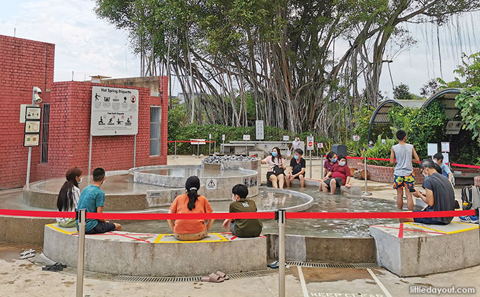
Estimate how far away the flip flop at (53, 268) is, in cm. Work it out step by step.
Edges: (42, 267), (63, 269)
Real size ~ 25.3 cm
Size in the image = sqrt((63 - 42)**2 + (269 - 267)**2) = 21 px
Focal length ~ 360 px
Depth = focal length * real size / size in the image = 360 * 25.3 / 21 = 433.7 cm
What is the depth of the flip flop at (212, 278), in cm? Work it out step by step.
Edges: (201, 277), (224, 278)
Real size ~ 25.6 cm
Size in the image = sqrt((224 - 201)**2 + (278 - 277)**2) = 23 px
Depth = focal length * real size / size in the image = 360 * 25.6 / 23 = 400.7 cm
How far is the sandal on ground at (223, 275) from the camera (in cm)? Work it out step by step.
Edges: (215, 272), (229, 279)
Real size ~ 17.7 cm
Size in the image = sqrt((229 - 215)**2 + (279 - 272)**2) = 16 px
Depth = focal length * real size / size in the image = 360 * 17.7 / 16 = 398.2 cm
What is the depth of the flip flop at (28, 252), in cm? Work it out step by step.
Edges: (19, 254), (35, 250)
Real size ~ 22.4 cm
Size in the image = sqrt((35 - 19)**2 + (254 - 250)**2) = 16 px
Depth = focal length * real size / size in the image = 360 * 22.4 / 16 = 504.0 cm
